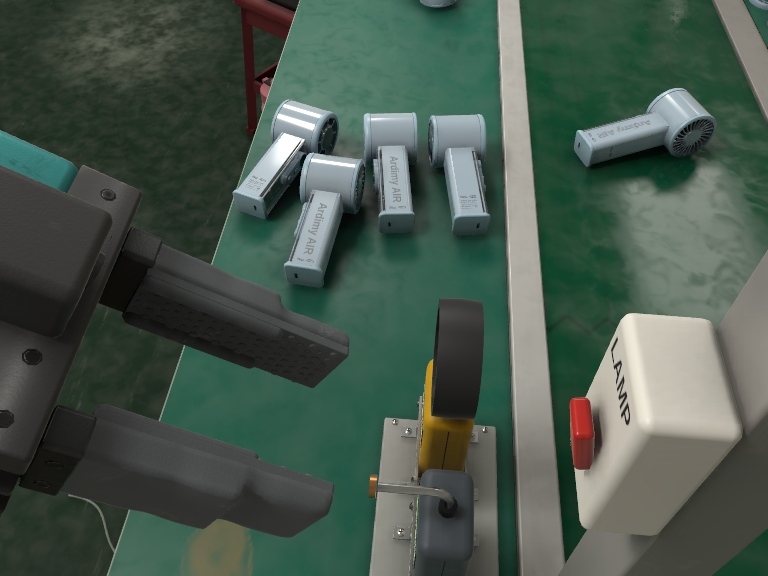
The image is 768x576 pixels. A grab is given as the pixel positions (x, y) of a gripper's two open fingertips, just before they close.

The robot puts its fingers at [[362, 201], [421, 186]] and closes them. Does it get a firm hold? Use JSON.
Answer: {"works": false, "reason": "blocked"}

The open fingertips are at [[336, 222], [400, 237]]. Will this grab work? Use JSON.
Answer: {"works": false, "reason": "slips"}

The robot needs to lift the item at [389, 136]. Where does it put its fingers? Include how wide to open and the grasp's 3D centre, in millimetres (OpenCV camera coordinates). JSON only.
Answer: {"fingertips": [[361, 175], [421, 189]], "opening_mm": 75, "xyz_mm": [9, -124, 810]}

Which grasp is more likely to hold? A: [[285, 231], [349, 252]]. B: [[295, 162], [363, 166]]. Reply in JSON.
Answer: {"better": "A", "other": "slips"}

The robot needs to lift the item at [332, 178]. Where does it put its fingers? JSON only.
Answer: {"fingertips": [[292, 227], [347, 235]]}

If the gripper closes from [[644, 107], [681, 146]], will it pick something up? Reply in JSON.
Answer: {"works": true}

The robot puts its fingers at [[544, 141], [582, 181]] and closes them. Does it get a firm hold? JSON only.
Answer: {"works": false, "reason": "misses"}

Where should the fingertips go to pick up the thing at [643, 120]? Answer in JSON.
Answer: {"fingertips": [[642, 106], [677, 148]]}

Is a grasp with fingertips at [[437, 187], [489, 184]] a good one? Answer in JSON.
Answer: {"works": true}

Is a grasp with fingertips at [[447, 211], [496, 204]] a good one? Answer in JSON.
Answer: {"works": false, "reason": "off_balance"}

